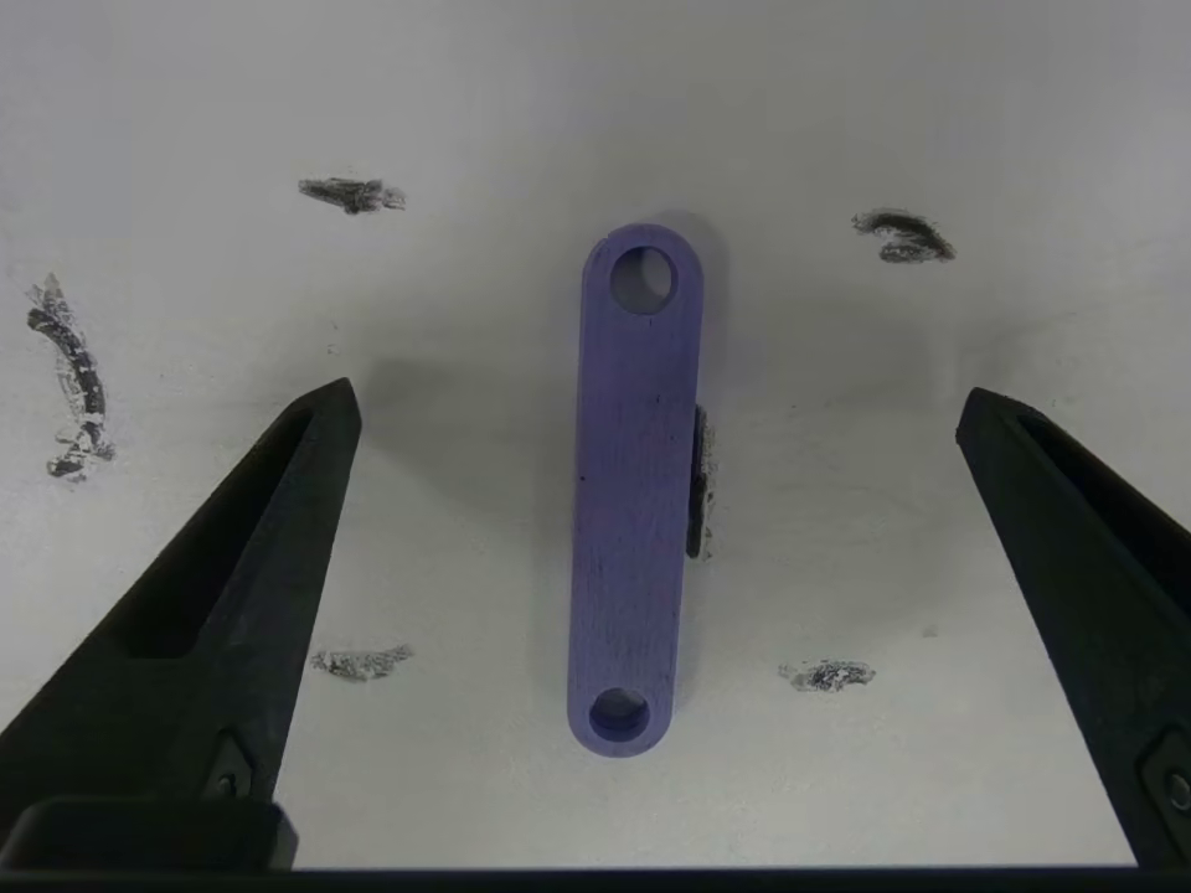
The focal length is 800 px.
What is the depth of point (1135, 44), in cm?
12.1
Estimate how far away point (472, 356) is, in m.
0.13
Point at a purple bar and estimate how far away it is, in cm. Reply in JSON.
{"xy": [634, 496], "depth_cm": 12.7}
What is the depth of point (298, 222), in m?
0.12
